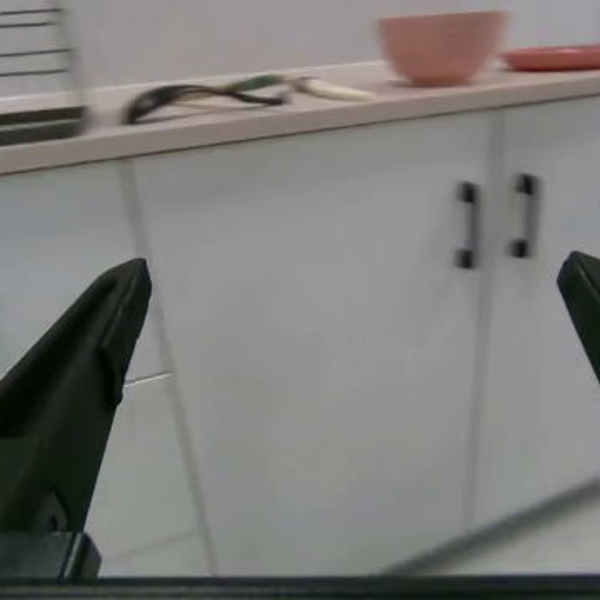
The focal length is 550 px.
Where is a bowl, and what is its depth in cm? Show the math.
Location: (439, 47)
Edge pixels: (383, 53), (498, 46)
Size in pixels = sqrt((498 - 383)^2 + (53 - 46)^2) = 115 px
Physical size ≈ 13.1 cm
Depth = focal length * physical size / size in pixels = 550 * 13.1 / 115 = 62.7 cm
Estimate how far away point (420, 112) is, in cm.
55.5
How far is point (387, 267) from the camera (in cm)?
62.8
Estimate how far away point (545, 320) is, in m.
0.772
